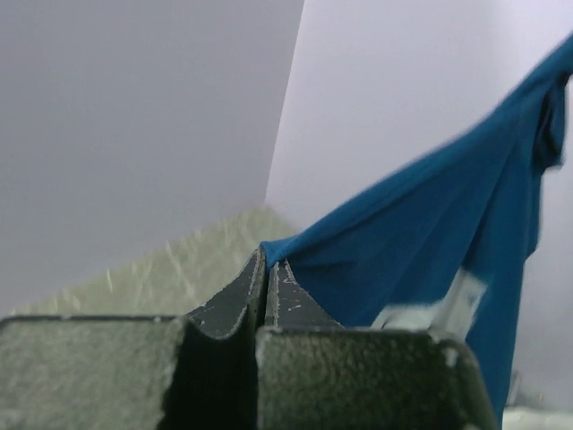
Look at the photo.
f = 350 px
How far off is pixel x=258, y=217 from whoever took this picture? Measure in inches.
41.2 inches
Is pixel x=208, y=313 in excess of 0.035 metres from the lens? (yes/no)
Yes
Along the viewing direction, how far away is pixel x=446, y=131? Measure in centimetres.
69.5 centimetres
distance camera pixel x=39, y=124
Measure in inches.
21.0 inches
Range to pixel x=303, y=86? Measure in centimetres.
87.9 centimetres
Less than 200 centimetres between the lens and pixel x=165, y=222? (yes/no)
Yes
